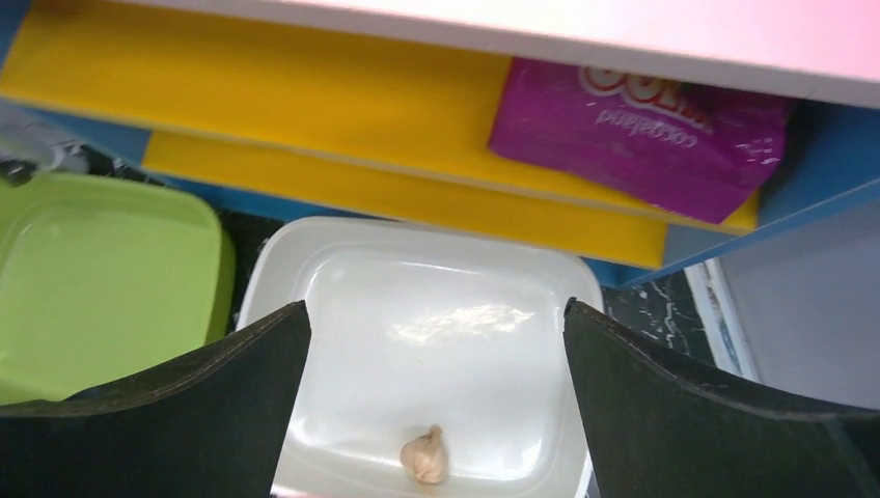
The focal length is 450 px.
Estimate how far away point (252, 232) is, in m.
0.559
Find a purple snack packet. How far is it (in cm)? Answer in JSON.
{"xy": [667, 140], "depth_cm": 19.7}
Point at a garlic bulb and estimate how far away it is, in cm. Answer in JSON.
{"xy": [422, 453], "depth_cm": 45.1}
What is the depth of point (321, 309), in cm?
53.0
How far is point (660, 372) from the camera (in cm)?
8.7
